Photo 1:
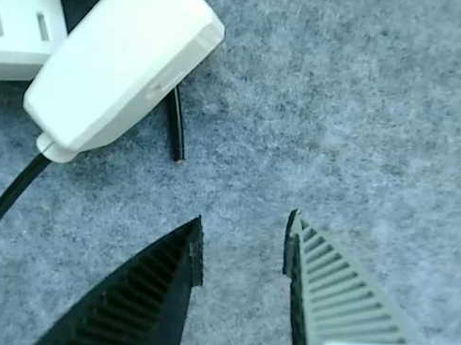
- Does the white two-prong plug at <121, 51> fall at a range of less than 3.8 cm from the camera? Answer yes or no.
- no
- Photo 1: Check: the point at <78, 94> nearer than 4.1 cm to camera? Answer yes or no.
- no
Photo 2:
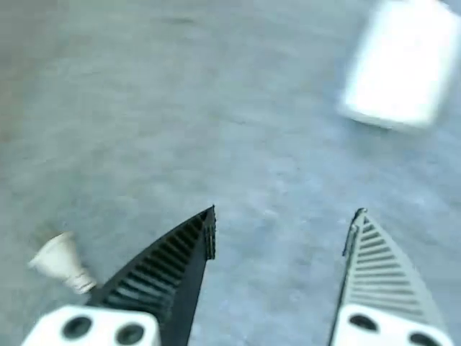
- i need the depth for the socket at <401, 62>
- Judging by eye, the socket at <401, 62> is 13.3 cm from the camera.
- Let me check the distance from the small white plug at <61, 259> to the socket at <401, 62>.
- The direct distance between the small white plug at <61, 259> and the socket at <401, 62> works out to 21.9 cm.
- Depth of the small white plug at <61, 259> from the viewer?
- The z-distance from the camera to the small white plug at <61, 259> is 21.0 cm.
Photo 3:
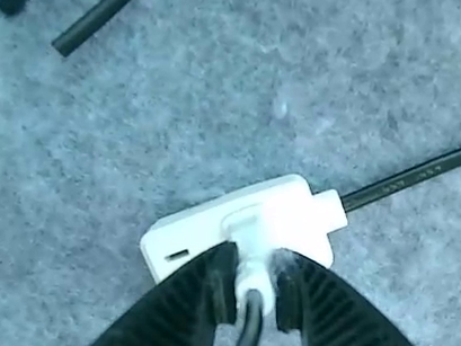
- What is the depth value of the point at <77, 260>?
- The range from the camera to the point at <77, 260> is 13.4 cm.
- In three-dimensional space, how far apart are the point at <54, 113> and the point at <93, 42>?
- Going straight from the point at <54, 113> to the point at <93, 42> covers 1.9 cm.
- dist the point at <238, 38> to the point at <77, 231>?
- Between the point at <238, 38> and the point at <77, 231>, the distance is 6.2 cm.
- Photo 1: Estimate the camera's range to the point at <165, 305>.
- Along the camera's viewing axis, the point at <165, 305> is 9.4 cm out.
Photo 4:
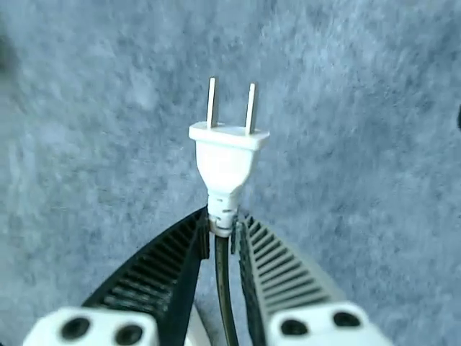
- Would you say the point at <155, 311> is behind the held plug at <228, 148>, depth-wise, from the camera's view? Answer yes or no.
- no
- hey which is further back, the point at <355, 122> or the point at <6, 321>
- Of the point at <355, 122> and the point at <6, 321>, the more distant from the viewpoint is the point at <6, 321>.
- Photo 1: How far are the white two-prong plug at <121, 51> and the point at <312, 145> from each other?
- The real-world distance between the white two-prong plug at <121, 51> and the point at <312, 145> is approximately 6.3 cm.
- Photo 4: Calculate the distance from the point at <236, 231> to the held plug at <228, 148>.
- Going straight from the point at <236, 231> to the held plug at <228, 148> covers 3.4 cm.
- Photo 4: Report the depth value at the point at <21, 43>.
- The camera sees the point at <21, 43> at a depth of 14.9 cm.
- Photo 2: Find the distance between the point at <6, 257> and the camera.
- The estimated depth of the point at <6, 257> from the camera is 22.2 cm.
